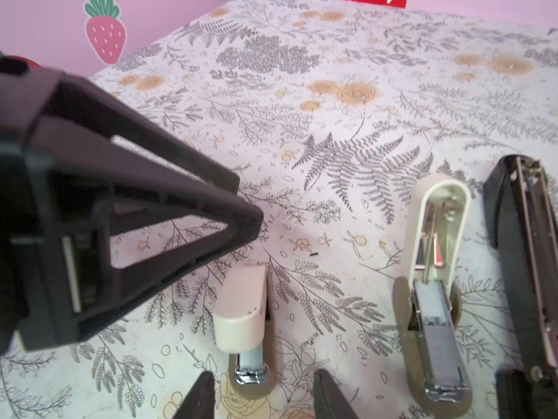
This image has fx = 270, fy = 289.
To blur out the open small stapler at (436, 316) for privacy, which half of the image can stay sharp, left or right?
Left
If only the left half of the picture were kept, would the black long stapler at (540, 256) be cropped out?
Yes
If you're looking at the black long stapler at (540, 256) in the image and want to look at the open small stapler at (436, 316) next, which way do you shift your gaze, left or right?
Left
